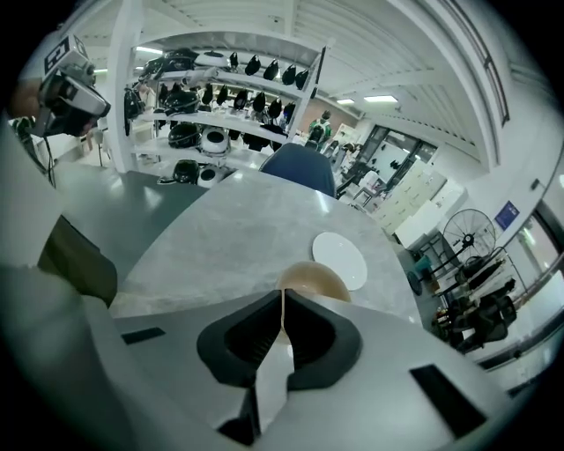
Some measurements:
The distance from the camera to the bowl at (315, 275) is 21.0 cm.
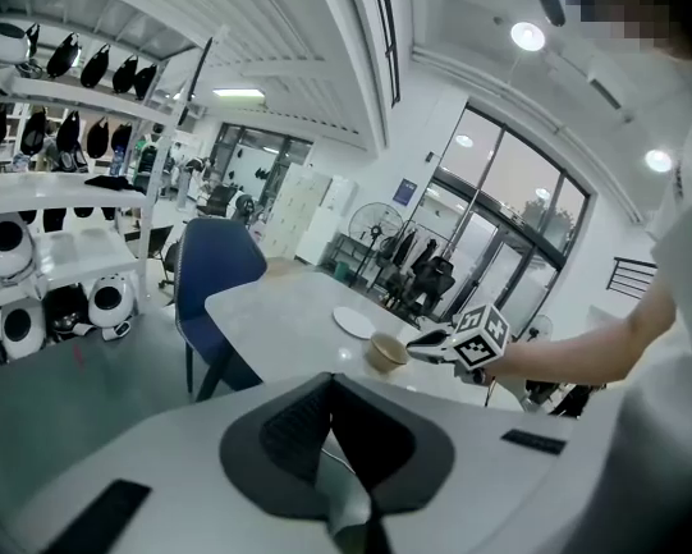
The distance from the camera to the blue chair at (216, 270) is 64.2 cm.
